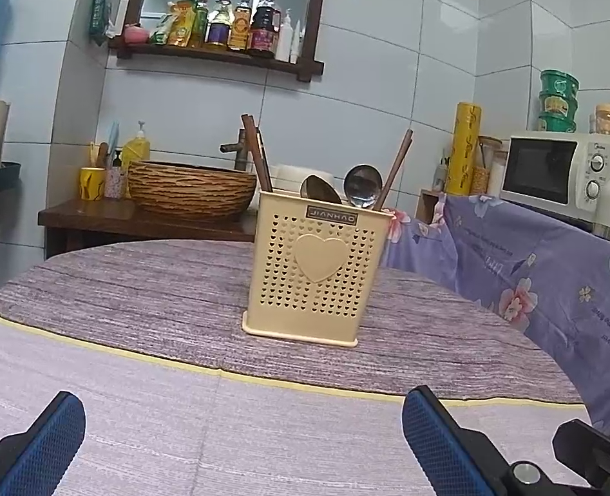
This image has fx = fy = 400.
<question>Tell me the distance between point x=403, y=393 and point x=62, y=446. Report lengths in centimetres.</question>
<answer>33.0</answer>
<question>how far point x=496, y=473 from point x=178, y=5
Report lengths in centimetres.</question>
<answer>149.1</answer>
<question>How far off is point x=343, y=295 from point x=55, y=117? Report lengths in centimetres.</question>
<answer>93.6</answer>
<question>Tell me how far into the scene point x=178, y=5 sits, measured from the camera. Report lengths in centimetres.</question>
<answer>115.6</answer>
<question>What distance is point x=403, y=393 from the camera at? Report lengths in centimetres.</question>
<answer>35.5</answer>
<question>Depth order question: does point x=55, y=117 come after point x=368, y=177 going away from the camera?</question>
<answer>Yes.</answer>
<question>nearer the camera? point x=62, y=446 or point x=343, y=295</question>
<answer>point x=62, y=446</answer>
